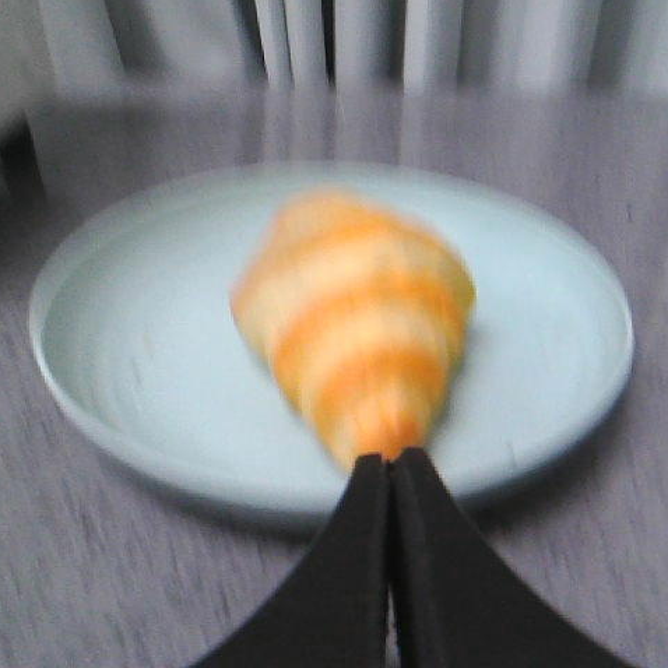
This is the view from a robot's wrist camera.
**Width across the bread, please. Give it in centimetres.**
Approximately 8.0 cm.

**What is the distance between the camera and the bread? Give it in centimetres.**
Approximately 21.2 cm.

